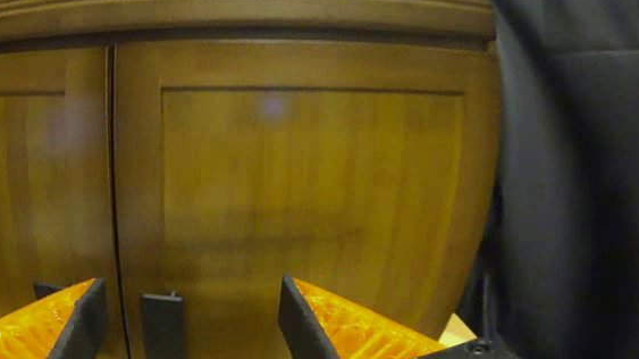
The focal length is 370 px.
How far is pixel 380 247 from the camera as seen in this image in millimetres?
253

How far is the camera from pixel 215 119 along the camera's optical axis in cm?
20.8

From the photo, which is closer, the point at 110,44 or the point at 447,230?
the point at 110,44

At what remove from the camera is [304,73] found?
0.695 feet

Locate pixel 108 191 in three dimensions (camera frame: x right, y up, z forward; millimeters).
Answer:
(-134, -12, 207)

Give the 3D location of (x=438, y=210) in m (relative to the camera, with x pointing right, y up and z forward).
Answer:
(0.088, -0.027, 0.255)

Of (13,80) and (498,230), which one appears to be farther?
(498,230)

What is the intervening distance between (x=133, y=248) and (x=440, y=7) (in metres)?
0.289

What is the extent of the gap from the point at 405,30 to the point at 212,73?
5.34 inches

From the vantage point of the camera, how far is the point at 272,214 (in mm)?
231

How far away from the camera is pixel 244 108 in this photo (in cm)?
21.0

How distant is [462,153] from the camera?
248mm

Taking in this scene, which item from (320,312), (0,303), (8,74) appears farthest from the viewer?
(0,303)

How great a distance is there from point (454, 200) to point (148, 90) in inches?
8.92

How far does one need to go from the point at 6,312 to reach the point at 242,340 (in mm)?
212

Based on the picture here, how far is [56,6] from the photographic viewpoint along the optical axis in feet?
0.553

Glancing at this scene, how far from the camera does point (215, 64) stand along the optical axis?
20.0 cm

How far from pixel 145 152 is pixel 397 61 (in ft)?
0.571

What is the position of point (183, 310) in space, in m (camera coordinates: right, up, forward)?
(-0.086, -0.106, 0.225)

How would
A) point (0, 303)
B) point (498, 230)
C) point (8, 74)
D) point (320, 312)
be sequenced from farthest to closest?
point (498, 230)
point (0, 303)
point (8, 74)
point (320, 312)

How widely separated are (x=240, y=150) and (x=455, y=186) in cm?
15.6

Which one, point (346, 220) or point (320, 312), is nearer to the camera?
point (320, 312)

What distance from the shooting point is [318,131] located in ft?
0.729
